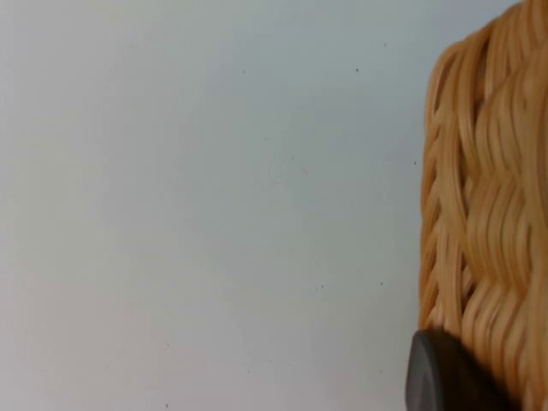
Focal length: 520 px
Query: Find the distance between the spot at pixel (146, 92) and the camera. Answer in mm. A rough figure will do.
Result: I'd estimate 233 millimeters.
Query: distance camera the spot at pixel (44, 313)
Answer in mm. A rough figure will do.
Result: The camera is 208 millimeters from the spot at pixel (44, 313).
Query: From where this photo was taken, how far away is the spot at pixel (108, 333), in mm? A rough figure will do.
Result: I'd estimate 215 millimeters.
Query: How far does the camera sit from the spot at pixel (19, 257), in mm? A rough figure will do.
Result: Roughly 208 millimeters from the viewpoint.
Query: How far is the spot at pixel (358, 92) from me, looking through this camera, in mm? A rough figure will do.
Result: It's 267 millimeters away.
